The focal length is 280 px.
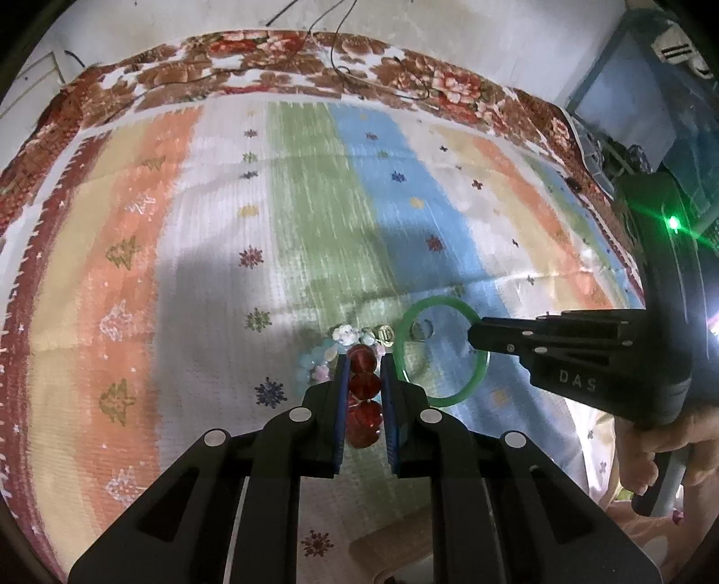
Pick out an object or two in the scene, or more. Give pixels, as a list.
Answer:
- red bead bracelet (363,389)

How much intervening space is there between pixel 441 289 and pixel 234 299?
0.629ft

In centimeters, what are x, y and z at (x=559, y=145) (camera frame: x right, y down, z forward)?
(78.5, -61.1, 78.0)

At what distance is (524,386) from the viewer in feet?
0.775

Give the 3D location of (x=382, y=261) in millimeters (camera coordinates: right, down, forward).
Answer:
(17, -35, 266)

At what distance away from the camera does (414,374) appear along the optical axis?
219mm

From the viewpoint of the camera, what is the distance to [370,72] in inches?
21.95

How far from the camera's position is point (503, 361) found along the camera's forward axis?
247mm

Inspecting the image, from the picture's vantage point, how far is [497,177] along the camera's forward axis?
444 mm

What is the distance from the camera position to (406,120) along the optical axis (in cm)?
46.5

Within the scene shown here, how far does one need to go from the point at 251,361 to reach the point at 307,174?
0.223m

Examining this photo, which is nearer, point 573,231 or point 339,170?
point 339,170

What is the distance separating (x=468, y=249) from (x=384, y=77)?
593 millimetres

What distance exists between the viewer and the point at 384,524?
0.151 metres

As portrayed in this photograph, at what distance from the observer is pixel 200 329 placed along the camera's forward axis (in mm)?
184

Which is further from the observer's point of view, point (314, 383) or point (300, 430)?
point (314, 383)

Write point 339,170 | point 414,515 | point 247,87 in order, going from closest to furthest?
point 414,515 → point 339,170 → point 247,87

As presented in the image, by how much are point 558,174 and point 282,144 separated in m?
0.828
